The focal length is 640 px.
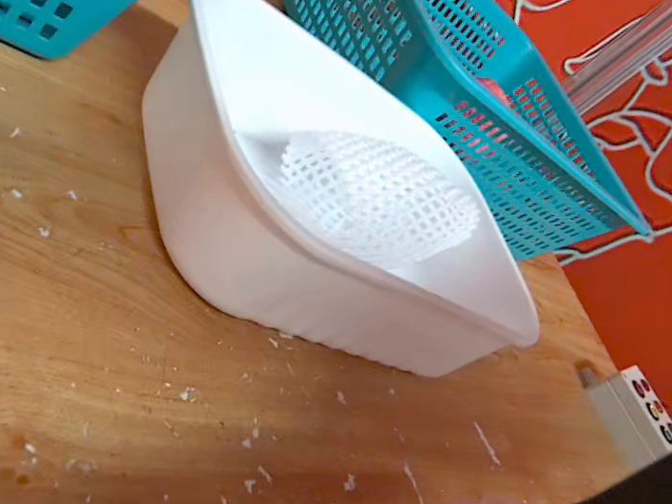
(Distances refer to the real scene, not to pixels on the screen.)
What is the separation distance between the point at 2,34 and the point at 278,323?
0.168m

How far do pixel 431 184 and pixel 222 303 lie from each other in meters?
0.180

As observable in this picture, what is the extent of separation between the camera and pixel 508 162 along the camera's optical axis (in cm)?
51.3

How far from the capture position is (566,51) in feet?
2.949

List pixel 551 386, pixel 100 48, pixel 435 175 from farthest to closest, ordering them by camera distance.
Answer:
pixel 551 386 > pixel 435 175 > pixel 100 48

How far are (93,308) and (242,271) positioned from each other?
64mm

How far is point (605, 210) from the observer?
60.1 cm

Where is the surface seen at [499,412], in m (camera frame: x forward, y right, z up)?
(0.459, 0.107, -0.105)

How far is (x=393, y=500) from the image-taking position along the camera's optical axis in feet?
1.012

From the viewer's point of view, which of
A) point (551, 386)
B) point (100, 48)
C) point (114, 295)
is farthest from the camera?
point (551, 386)

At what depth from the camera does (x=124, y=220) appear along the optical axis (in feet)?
0.883

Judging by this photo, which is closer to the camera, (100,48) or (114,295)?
(114,295)

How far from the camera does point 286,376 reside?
298 mm

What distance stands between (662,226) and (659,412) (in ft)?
0.975

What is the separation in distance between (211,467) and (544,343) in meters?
0.448

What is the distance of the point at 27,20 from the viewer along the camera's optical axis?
0.869 feet

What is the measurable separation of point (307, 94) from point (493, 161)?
0.178 metres

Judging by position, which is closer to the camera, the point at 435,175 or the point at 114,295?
the point at 114,295

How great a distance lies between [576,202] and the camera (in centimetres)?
58.5

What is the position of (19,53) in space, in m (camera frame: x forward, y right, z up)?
(0.277, -0.143, 0.084)

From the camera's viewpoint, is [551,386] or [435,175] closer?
[435,175]

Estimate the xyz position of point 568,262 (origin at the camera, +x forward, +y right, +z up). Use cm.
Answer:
(91.3, 28.9, -2.0)

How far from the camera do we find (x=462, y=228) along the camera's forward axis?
43.3 centimetres
